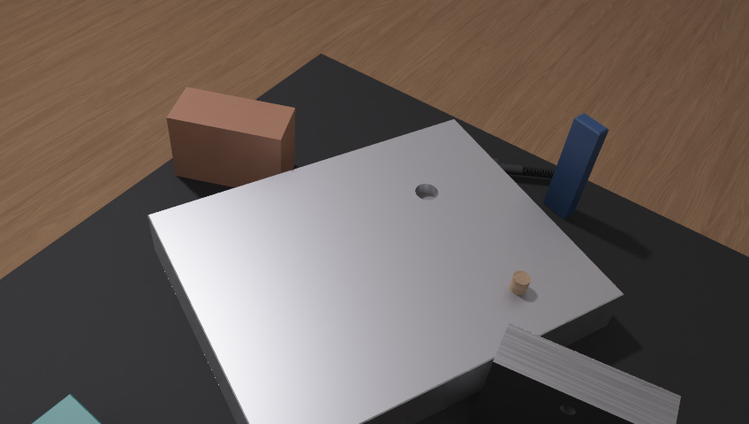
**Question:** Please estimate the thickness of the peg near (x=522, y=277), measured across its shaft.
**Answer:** ~0.3 inches.

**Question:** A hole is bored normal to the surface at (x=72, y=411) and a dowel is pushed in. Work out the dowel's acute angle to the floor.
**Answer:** ~90 deg.

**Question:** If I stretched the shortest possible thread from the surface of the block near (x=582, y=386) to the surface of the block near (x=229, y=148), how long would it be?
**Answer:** ~6.2 inches.

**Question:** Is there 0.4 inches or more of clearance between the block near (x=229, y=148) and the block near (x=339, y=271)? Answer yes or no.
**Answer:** No.

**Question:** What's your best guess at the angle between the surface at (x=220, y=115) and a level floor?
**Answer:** ~0 deg.

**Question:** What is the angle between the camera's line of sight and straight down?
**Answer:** ~44 deg.

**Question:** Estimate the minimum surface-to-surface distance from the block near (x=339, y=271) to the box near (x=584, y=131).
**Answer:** ~1.0 inches.

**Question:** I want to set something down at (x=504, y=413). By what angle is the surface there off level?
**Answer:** ~90 deg.

